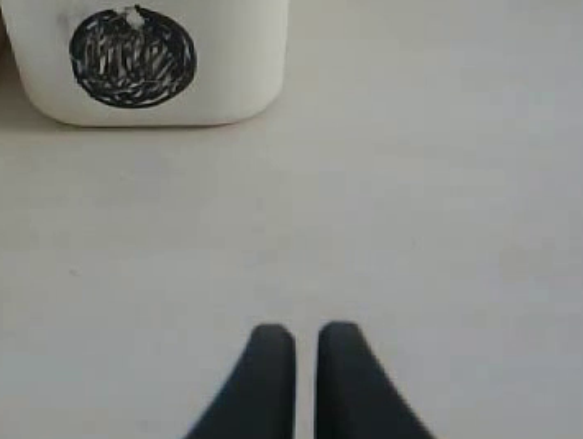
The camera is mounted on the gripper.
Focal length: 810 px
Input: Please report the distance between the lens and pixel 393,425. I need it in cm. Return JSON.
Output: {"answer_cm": 8.8}
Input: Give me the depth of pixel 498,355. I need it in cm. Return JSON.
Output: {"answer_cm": 35.2}
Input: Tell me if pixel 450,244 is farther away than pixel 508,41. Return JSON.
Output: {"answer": false}
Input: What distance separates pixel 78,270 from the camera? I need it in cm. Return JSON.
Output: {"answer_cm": 39.2}
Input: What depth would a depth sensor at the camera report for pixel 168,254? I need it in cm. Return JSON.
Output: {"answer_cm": 40.0}
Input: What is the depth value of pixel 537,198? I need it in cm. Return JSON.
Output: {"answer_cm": 43.7}
